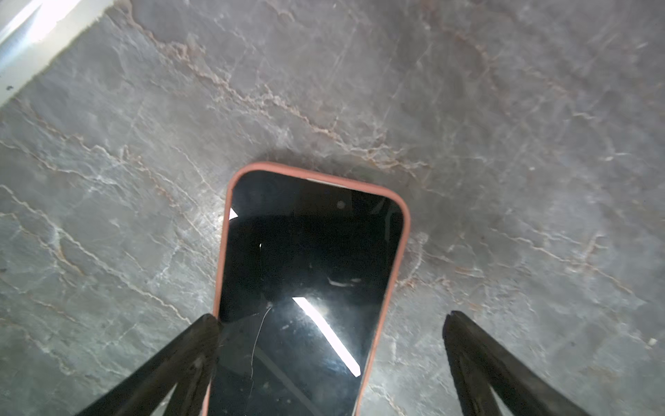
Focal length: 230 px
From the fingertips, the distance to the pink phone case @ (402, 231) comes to 48 millimeters.
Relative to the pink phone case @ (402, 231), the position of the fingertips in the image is lower.
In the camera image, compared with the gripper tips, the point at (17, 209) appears higher.
